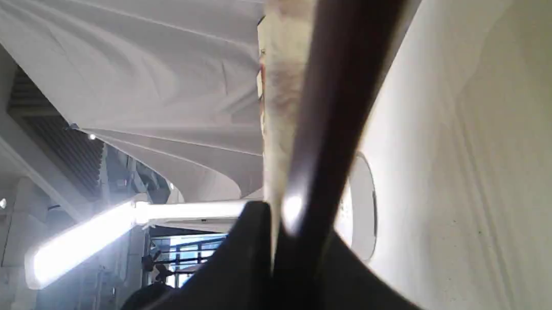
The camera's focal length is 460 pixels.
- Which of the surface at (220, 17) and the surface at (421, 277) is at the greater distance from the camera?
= surface at (220, 17)
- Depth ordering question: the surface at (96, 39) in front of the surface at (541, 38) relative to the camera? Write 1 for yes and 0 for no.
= 0
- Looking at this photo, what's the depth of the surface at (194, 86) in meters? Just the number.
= 1.73
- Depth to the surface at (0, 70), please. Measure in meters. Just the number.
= 3.50
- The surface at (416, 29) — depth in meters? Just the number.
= 0.39
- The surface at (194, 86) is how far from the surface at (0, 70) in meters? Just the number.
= 2.53
